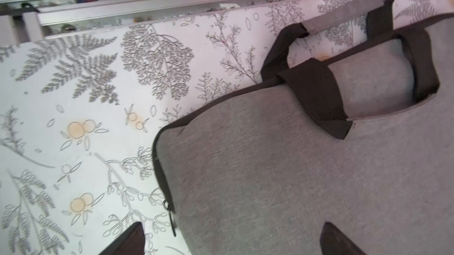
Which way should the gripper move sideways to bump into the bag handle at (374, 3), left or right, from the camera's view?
right
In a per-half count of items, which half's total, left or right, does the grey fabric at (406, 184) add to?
right
